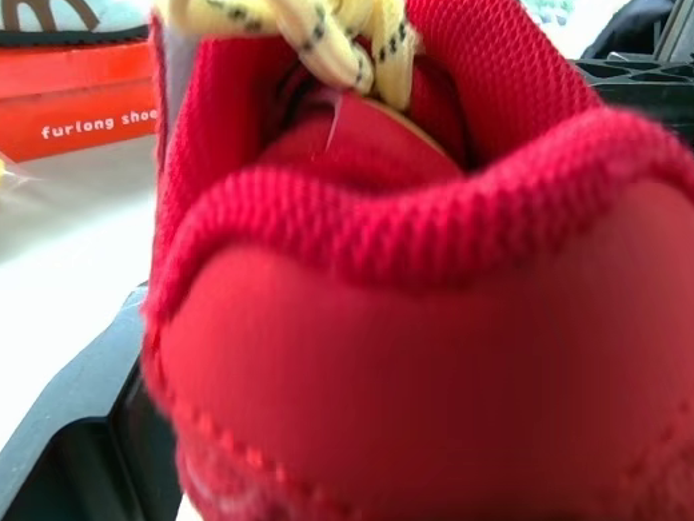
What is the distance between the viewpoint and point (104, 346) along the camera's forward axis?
7.0 centimetres

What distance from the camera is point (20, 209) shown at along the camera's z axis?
1.014ft

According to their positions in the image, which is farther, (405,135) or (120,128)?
(120,128)

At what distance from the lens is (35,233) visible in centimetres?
29.8

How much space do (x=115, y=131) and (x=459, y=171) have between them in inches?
13.86

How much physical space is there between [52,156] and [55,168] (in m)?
0.01

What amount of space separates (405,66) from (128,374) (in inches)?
1.97

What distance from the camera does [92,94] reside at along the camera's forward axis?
1.081ft

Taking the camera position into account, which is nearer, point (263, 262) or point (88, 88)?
point (263, 262)

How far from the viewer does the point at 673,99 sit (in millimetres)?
108

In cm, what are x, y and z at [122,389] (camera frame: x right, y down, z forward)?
(-2.7, 1.5, 6.4)

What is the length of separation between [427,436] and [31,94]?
1.102ft

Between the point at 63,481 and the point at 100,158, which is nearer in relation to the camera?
the point at 63,481

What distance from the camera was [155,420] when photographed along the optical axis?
68mm

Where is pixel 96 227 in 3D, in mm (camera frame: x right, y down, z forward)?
(-146, -19, 310)

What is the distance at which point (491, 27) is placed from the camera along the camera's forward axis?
0.194 feet

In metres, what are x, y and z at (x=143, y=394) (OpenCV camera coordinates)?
(-0.025, 0.017, 0.066)

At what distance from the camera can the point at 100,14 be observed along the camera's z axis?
0.32 m

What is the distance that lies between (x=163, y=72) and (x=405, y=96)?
0.091 feet

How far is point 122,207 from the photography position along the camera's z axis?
1.076ft

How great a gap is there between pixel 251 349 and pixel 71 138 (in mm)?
350
